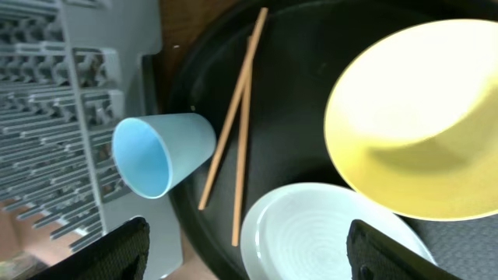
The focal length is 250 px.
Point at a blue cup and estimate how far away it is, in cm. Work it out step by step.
Position in the image: (155, 152)
Opposite edges: (114, 160), (213, 152)
Span in pixels = √((213 − 114)² + (160 − 152)²) = 99 px
Actual span ≈ 9.9 cm
Distance = focal length × actual span ÷ span in pixels = 250 × 9.9 ÷ 99 = 25.0 cm
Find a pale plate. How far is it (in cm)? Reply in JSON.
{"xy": [327, 234], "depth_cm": 24.7}
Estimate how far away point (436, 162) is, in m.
0.186
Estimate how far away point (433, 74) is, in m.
0.172
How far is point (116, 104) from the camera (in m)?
0.262
